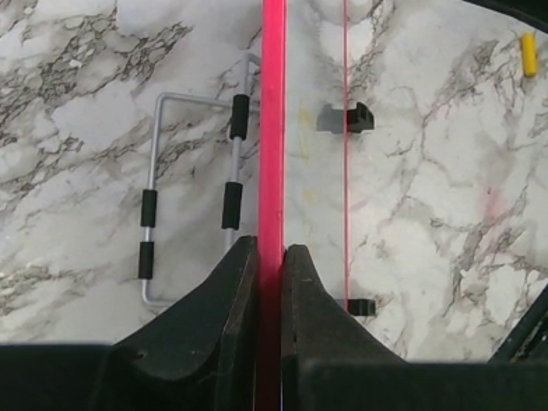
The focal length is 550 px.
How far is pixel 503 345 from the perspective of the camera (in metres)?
0.486

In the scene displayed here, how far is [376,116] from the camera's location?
47.1cm

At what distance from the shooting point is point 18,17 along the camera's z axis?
1.236 feet

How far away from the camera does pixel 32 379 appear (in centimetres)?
3.4

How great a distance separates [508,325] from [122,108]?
0.380 metres

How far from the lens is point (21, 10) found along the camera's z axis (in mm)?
378

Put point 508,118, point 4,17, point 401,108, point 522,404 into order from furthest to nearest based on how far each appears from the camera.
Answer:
point 508,118
point 401,108
point 4,17
point 522,404

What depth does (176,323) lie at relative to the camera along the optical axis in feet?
0.295

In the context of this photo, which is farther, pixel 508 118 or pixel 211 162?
pixel 508 118

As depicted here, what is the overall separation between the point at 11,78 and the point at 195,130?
0.420 ft

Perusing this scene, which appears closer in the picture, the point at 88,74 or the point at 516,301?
the point at 88,74

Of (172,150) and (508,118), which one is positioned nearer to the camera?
(172,150)

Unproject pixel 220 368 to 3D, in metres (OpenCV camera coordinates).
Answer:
(-0.007, 0.021, 0.071)

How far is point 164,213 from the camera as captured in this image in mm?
395

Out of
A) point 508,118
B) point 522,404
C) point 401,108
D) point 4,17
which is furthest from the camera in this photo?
point 508,118

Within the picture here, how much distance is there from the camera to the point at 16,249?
0.359 metres

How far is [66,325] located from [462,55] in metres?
0.414

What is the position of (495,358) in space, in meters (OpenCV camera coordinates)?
(0.196, 0.136, 0.480)

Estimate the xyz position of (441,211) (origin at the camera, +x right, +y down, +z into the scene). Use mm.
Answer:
(148, 5, 481)

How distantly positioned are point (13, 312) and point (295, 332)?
0.320 metres

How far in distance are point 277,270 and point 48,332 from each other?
0.952 feet

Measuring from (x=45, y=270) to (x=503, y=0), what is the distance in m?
0.313

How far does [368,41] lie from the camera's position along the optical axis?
1.568ft
